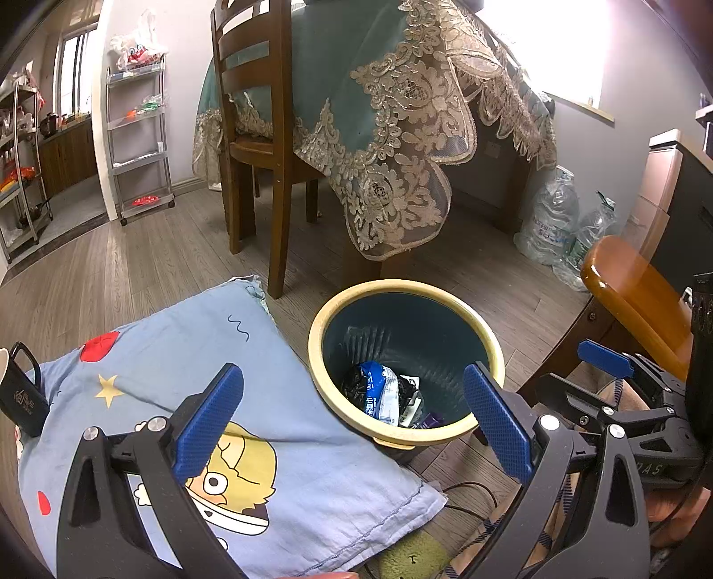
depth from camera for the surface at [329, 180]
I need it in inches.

20

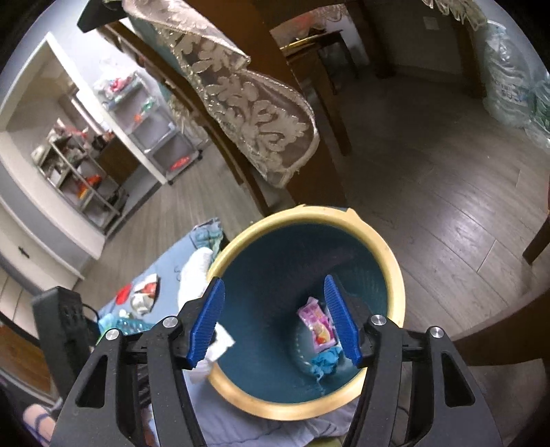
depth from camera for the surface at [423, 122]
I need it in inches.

25

